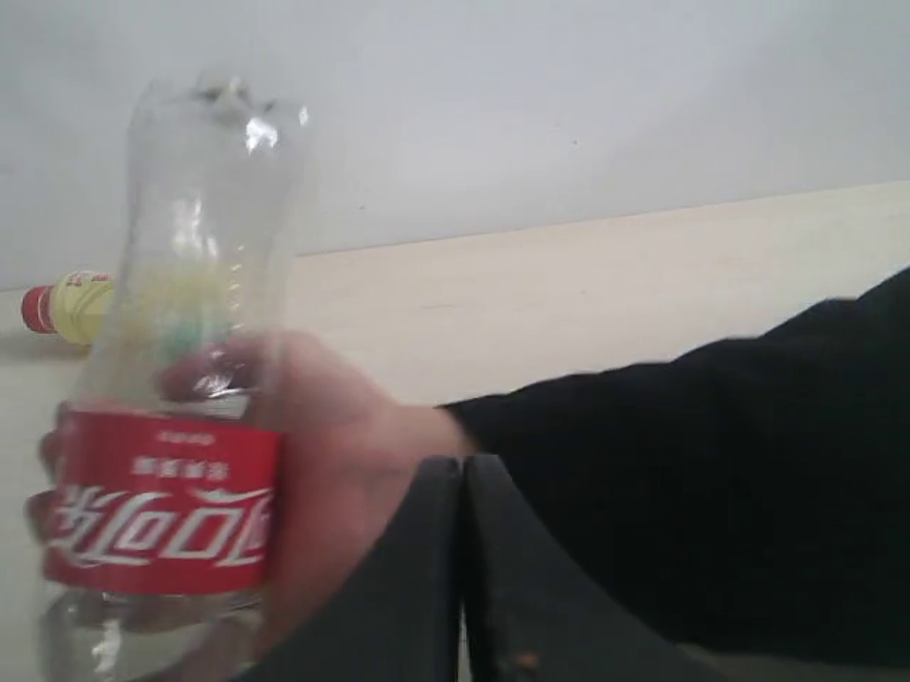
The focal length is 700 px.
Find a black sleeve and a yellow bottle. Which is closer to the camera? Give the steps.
Black sleeve: at (725, 483), depth ≈ 18.6 cm
Yellow bottle: at (67, 309), depth ≈ 54.3 cm
Comparison: 18.6 < 54.3
Answer: black sleeve
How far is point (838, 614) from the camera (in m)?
0.18
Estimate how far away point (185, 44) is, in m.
0.59
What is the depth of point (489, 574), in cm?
8.1
